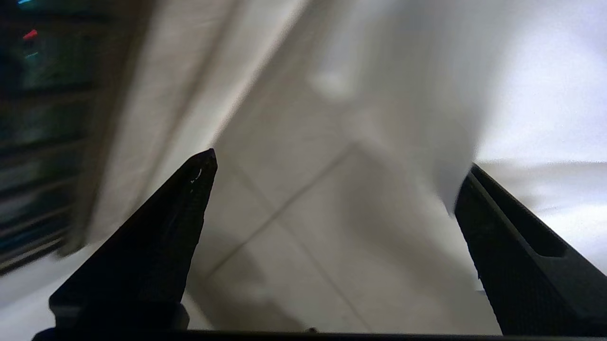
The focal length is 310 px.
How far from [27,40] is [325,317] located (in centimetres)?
84.6

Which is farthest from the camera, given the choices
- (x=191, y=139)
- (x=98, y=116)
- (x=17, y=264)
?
(x=17, y=264)

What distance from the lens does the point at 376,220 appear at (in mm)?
684

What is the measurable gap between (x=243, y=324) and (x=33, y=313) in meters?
0.583

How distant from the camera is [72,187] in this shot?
628 millimetres

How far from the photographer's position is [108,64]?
1.467 ft

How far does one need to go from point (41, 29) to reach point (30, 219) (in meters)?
0.472

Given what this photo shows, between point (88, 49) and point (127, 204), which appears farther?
point (127, 204)

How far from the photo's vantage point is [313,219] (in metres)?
0.771

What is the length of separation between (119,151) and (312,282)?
56.6 cm

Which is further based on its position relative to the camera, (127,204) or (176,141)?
(127,204)

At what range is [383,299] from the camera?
0.749m

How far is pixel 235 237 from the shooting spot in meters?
0.937

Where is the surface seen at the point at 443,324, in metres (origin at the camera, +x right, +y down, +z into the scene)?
(0.319, 0.337, 0.691)

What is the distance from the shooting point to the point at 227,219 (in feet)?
3.037

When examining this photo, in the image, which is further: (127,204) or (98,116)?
(127,204)

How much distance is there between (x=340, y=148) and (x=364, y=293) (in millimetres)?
375

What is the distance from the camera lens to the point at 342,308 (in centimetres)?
82.4

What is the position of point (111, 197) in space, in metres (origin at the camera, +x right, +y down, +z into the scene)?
(-0.417, 0.053, 0.683)

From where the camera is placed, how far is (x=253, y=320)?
3.434 ft

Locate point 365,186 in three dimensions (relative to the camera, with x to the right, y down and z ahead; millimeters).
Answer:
(137, 28, 670)

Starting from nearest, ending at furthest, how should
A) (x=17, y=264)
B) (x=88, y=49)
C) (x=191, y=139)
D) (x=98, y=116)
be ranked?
(x=88, y=49), (x=98, y=116), (x=191, y=139), (x=17, y=264)

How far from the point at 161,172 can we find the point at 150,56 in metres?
0.218
